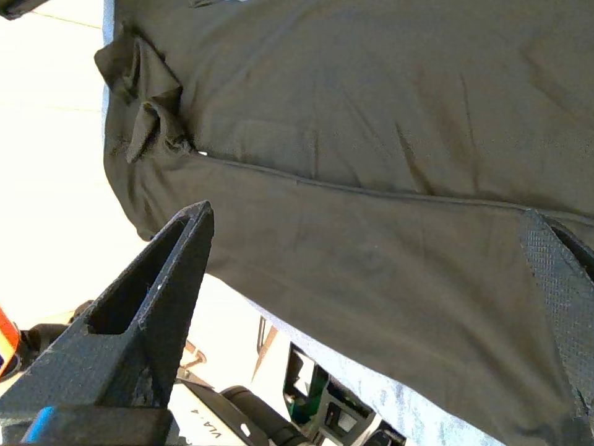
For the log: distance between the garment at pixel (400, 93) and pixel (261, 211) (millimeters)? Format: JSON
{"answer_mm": 179}
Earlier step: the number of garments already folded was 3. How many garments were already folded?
3 garments were already folded.
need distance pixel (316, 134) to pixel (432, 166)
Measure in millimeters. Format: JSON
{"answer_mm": 112}
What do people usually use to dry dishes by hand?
A tea towel
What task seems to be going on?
Handling or folding dark clothing
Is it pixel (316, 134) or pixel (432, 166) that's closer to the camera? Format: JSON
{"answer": "pixel (432, 166)"}
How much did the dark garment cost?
The photo can't tell me what the garment cost.
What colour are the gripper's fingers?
The gripper's fingers are black.
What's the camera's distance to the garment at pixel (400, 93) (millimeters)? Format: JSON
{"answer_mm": 289}
